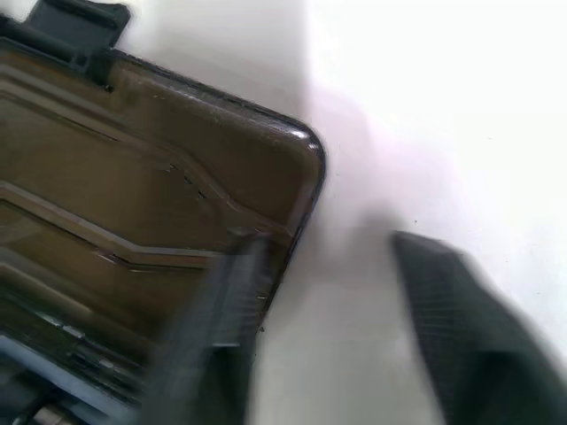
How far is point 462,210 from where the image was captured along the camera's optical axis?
10.3 cm

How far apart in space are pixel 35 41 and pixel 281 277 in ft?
0.355

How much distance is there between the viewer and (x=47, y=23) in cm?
11.2

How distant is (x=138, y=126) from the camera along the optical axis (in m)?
0.107

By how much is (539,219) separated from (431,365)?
5.9cm

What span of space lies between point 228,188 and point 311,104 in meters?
0.036

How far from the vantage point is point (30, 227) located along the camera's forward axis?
0.119 m

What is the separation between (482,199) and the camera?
4.07 inches

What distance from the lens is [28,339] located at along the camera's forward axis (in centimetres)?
10.7

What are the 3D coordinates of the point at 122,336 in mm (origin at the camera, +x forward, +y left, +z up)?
(107, 48, -38)

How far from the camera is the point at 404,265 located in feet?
0.302

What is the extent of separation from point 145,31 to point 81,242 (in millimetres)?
71

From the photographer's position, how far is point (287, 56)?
10.8cm

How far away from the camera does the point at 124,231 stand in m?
0.113

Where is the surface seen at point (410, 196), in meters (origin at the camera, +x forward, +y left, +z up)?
(0.104, -0.039, 0.005)

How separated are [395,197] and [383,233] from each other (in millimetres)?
11

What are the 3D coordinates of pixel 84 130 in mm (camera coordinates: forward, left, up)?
(112, 63, 26)

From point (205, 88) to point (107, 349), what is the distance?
85mm
